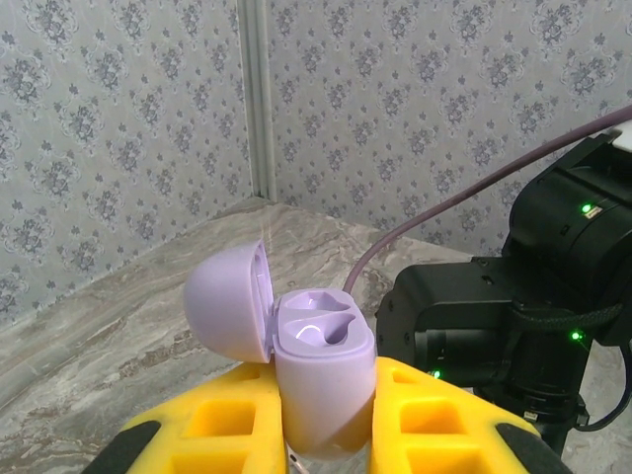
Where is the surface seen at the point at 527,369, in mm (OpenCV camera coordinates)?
(117, 75, 217)

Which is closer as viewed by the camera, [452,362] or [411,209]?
[452,362]

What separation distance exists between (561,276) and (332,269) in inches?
17.80

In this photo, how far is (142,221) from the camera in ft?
2.25

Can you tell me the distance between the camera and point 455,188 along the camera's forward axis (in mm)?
716

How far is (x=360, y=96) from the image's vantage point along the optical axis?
0.73 m

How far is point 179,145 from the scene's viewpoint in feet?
2.35

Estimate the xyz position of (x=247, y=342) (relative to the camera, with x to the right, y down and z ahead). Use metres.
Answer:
(-0.013, 0.019, 0.071)

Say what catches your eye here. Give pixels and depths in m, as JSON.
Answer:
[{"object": "lilac charging case", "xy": [322, 370], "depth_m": 0.069}]

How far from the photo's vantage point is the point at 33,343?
1.603 feet

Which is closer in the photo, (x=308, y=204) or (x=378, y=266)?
(x=378, y=266)

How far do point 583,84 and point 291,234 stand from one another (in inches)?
20.45

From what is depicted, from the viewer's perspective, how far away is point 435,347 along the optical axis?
0.20 meters

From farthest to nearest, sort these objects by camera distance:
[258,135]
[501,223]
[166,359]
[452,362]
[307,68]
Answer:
1. [258,135]
2. [307,68]
3. [501,223]
4. [166,359]
5. [452,362]

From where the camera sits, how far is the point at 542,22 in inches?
21.69

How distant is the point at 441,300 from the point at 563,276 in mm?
64

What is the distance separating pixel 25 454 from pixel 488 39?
30.62 inches

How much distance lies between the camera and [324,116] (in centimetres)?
79.2
